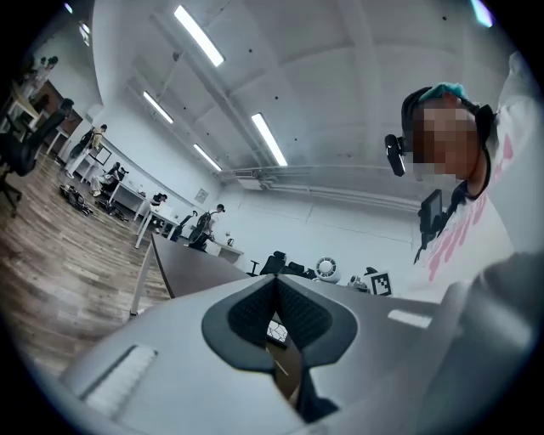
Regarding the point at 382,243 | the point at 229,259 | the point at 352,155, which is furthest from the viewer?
the point at 229,259

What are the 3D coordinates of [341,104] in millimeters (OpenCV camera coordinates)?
(1259, -2045, 1813)

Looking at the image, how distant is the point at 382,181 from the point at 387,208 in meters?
0.735

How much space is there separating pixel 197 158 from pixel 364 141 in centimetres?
574.6

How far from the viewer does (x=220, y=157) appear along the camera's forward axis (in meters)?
4.374

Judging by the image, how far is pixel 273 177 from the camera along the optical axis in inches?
148.90

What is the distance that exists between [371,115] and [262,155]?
2.973 meters

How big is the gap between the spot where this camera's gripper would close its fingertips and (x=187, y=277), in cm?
62.9

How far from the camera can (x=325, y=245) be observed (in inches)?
110.51

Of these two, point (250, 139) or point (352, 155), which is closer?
point (352, 155)

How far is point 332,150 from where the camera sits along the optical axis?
2847mm

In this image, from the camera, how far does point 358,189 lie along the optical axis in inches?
124.35

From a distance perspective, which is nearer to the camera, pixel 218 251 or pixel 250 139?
pixel 250 139

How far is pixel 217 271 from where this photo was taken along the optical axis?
0.838m

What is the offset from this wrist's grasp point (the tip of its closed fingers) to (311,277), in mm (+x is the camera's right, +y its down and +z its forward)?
(743, 1248, 2265)

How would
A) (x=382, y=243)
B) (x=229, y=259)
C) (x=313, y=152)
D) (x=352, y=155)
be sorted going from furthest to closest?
(x=229, y=259) → (x=313, y=152) → (x=352, y=155) → (x=382, y=243)

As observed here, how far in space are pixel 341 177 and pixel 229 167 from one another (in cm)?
408.5

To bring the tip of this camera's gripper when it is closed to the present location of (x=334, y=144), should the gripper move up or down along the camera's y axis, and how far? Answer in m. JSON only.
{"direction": "up", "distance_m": 1.688}

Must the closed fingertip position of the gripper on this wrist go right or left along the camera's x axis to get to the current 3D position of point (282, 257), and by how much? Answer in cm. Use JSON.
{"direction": "right", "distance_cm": 19.1}

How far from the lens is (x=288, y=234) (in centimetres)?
336.4

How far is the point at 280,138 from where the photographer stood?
3125mm

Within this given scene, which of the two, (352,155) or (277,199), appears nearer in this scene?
(352,155)

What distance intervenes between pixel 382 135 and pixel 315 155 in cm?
169.3

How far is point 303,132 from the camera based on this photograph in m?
2.724

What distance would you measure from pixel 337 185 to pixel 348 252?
6.326 feet

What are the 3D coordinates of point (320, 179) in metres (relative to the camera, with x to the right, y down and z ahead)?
(1.372, -1.012, 3.663)

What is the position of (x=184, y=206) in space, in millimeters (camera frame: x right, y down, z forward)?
(-3757, -300, 4678)
